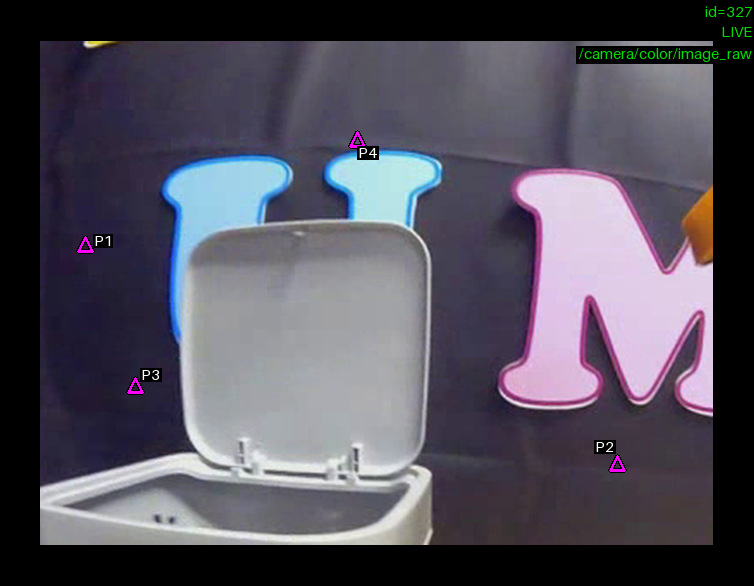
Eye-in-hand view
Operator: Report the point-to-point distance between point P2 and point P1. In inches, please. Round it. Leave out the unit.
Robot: 29
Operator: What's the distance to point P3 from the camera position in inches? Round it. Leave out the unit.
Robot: 26
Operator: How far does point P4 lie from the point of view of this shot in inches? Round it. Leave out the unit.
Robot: 25
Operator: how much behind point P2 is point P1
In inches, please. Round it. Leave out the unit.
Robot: 4
